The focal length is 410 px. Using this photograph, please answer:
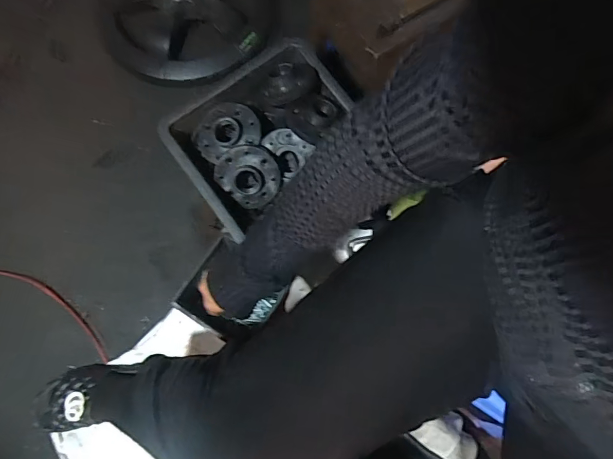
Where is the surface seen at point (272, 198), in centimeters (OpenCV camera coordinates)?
(-5.3, -4.7, 63.5)

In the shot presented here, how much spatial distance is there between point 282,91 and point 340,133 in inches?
11.64

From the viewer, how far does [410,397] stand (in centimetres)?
40.9

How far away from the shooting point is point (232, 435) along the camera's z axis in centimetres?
35.9

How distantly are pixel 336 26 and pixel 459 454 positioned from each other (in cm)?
65.6

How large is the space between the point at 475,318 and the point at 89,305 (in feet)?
2.285

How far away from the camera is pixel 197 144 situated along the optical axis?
63.8 centimetres

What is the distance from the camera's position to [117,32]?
0.884 metres

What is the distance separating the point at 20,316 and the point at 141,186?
13.66 inches

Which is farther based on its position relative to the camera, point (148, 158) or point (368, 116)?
point (148, 158)

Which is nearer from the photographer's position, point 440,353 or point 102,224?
point 440,353

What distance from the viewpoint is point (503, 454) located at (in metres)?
0.448

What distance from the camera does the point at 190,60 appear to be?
34.44 inches

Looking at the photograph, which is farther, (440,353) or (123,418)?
(123,418)

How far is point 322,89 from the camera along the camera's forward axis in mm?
613

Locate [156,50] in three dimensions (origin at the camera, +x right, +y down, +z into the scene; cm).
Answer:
(-32.5, -38.9, 89.1)

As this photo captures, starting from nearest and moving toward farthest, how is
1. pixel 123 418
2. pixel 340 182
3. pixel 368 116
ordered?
pixel 368 116 < pixel 340 182 < pixel 123 418

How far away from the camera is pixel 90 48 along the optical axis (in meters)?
0.952

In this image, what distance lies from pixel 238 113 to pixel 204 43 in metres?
0.360

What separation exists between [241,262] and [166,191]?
1.261 feet

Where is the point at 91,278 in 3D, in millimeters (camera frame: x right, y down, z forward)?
(-413, 94, 787)

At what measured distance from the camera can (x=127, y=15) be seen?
0.920m

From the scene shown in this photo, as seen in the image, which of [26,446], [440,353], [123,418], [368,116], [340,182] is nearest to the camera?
[368,116]
